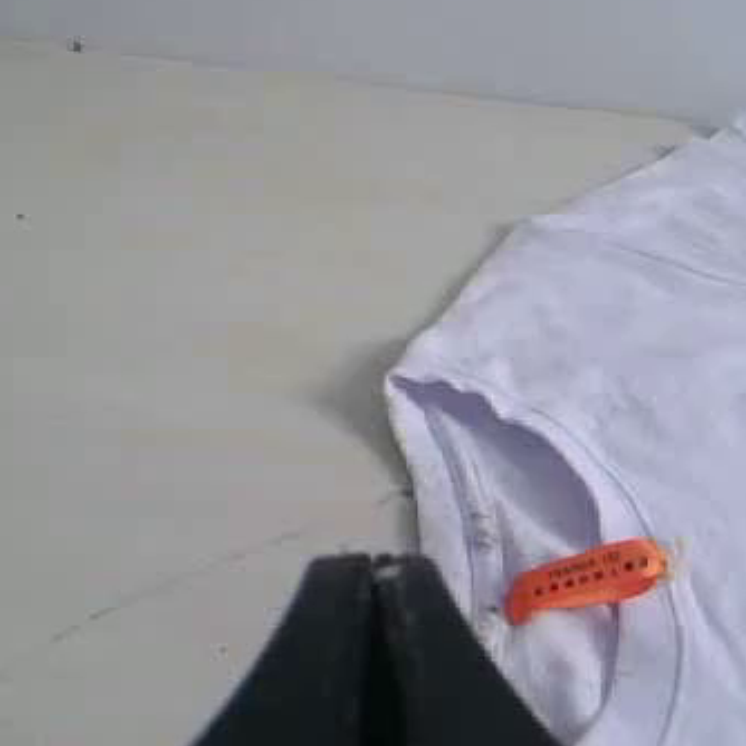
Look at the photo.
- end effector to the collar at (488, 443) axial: 26.3 cm.
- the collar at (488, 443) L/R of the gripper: Right.
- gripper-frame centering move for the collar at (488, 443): Right: 4.3 cm, down: 10.4 cm.
